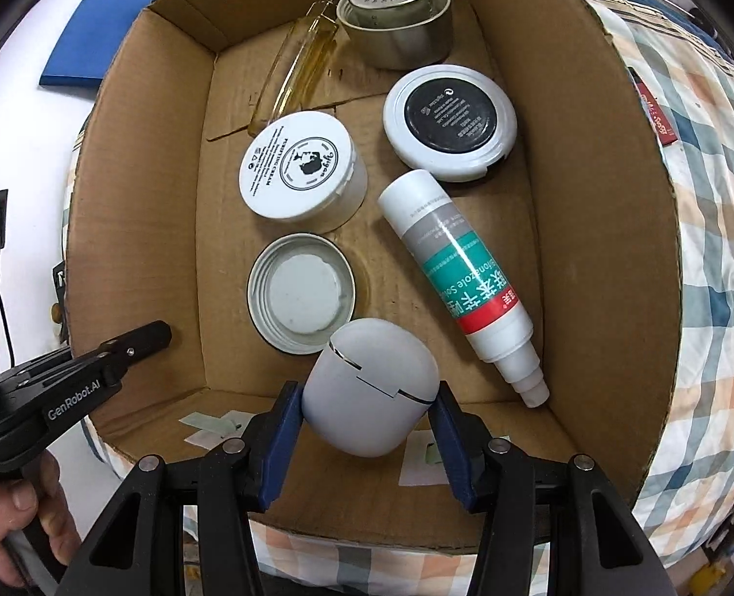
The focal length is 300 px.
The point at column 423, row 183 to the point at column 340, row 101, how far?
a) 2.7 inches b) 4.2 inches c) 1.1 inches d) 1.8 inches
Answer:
b)
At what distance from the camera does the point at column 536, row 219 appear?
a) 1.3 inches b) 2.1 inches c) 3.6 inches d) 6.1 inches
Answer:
d)
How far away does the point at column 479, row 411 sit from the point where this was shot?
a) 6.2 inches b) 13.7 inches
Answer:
a)
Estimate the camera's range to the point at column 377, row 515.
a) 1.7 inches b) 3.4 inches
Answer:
b)
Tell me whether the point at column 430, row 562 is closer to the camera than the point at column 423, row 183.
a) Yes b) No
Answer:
b)
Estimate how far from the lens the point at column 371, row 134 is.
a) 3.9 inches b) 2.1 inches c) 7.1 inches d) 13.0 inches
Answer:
c)
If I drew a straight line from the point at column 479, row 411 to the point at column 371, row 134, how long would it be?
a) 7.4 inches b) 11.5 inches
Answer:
a)
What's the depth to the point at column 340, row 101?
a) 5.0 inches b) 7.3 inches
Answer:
b)
